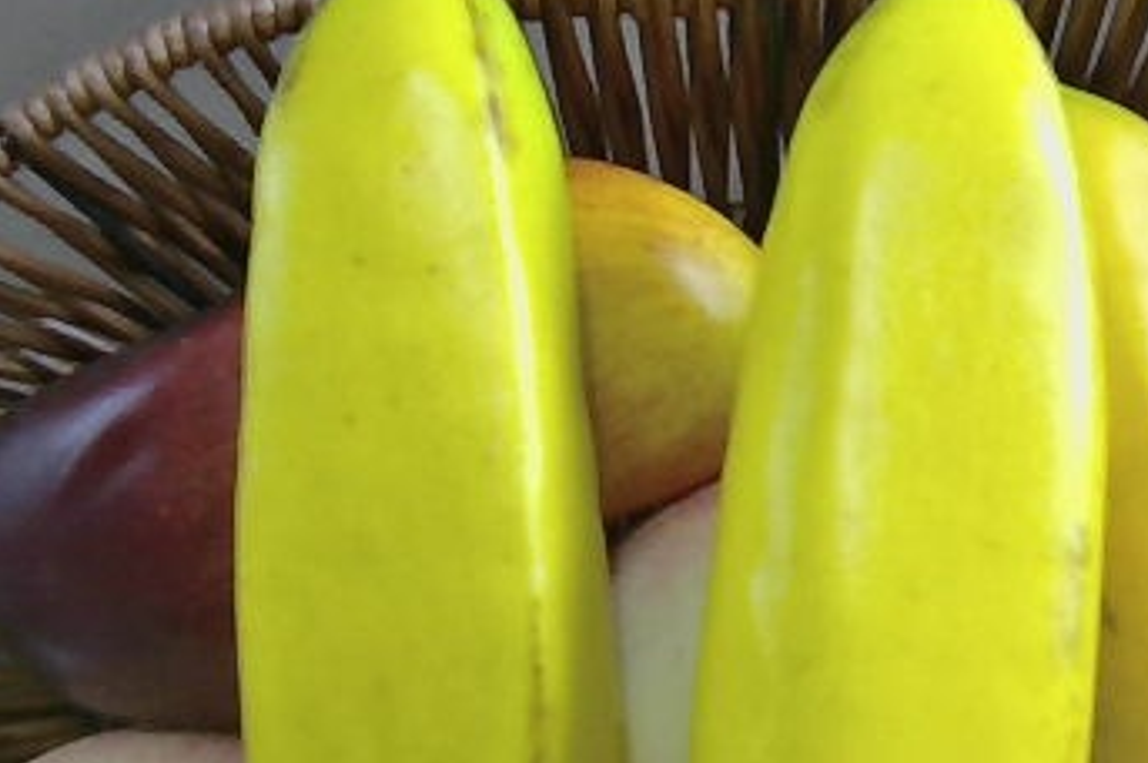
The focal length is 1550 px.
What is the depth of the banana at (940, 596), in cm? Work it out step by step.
Actual span ≈ 3.8 cm
Edge pixels: (711, 578), (1094, 608)
Span in pixels = √((1094 − 711)² + (608 − 578)²) = 384 px
Distance from the camera = focal length × actual span / span in pixels = 1550 × 3.8 / 384 = 15.3 cm
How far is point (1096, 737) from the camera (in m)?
0.171
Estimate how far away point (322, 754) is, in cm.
16.0
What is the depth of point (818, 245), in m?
0.160
